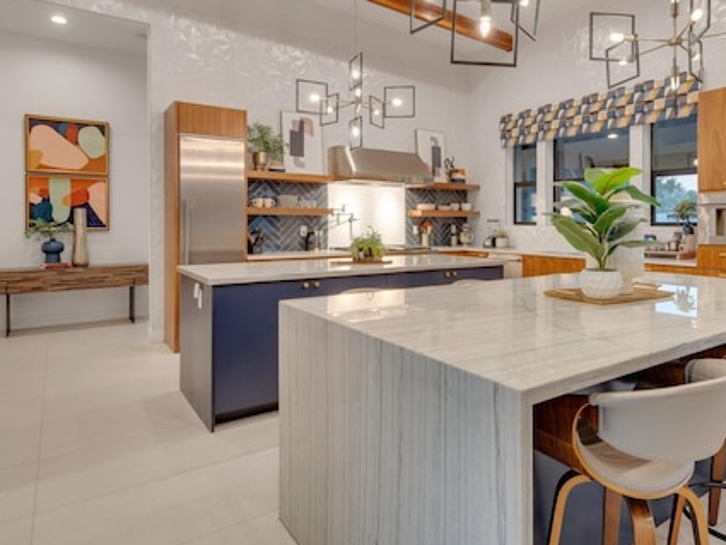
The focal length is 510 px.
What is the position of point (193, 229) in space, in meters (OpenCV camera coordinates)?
(-1.54, -0.41, 4.88)

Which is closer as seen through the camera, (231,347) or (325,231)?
(231,347)

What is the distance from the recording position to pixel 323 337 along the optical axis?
1709mm

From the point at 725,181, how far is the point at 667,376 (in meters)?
3.12

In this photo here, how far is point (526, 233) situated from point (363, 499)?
5608mm

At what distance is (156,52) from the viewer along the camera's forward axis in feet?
16.7

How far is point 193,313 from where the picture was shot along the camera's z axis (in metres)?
3.35

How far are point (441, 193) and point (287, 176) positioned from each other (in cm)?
253

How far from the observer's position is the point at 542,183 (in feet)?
20.5

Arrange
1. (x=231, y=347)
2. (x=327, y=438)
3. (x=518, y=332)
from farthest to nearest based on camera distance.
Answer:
(x=231, y=347) → (x=327, y=438) → (x=518, y=332)

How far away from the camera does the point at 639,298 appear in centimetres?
199

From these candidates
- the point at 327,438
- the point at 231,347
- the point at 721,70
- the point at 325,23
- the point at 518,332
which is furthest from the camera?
the point at 325,23

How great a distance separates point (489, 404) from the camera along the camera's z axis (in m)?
1.03

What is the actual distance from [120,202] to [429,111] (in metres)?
4.15

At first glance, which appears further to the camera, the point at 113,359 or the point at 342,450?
the point at 113,359

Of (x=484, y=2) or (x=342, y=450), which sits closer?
(x=342, y=450)

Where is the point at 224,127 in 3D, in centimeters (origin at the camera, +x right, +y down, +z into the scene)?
(-130, -140, 498)

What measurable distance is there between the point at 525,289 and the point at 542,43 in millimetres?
5021

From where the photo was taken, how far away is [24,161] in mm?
6114

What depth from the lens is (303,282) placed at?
10.7ft

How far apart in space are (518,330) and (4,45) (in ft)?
22.2

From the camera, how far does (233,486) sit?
248 cm

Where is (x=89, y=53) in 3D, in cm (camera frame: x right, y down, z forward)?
(-321, -261, 630)
